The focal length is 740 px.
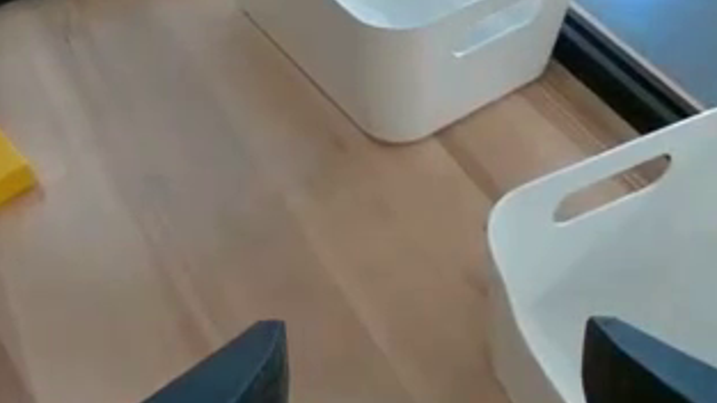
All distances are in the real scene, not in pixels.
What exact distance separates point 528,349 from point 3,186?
0.27 metres

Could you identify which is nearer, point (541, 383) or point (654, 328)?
point (541, 383)

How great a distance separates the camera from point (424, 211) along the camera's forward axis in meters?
0.37

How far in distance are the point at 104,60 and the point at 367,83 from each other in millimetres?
179

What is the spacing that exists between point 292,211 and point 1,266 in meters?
0.14

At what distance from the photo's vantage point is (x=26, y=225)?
0.37 metres

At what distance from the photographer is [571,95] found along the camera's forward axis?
41.9 centimetres

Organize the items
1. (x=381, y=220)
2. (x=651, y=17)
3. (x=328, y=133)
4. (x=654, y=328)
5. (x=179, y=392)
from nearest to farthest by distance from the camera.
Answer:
(x=179, y=392) < (x=654, y=328) < (x=381, y=220) < (x=328, y=133) < (x=651, y=17)

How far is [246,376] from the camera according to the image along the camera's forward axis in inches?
3.36

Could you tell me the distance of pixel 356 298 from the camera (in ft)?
1.11

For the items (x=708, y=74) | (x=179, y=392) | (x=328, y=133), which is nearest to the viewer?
(x=179, y=392)

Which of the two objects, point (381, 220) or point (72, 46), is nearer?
point (381, 220)

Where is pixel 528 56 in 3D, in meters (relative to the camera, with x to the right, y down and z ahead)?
(0.092, -0.079, 0.403)

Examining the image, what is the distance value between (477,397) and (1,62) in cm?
34.4

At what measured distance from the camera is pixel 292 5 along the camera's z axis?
1.307 feet

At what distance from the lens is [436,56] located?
35.3 cm

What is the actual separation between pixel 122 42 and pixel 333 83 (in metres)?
0.15

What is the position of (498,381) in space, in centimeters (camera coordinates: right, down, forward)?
(5.9, 7.6, 31.0)

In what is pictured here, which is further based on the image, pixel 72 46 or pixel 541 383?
pixel 72 46

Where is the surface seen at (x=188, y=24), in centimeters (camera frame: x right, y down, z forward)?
(-10.6, -11.1, 47.1)

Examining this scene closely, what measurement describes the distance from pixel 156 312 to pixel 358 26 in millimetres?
158

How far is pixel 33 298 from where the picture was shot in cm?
34.1

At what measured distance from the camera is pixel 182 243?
360mm
